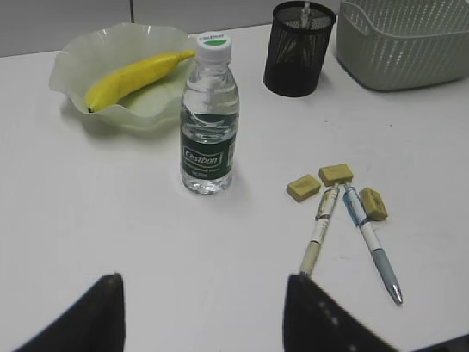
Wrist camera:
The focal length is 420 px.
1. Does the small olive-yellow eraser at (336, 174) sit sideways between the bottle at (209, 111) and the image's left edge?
no
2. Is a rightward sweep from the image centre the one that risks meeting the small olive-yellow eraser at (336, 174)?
yes
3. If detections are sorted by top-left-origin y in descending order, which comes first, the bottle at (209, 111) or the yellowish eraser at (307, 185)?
the yellowish eraser
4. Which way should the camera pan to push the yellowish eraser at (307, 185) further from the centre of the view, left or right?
left
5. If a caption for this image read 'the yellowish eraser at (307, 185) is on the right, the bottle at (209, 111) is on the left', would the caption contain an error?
no
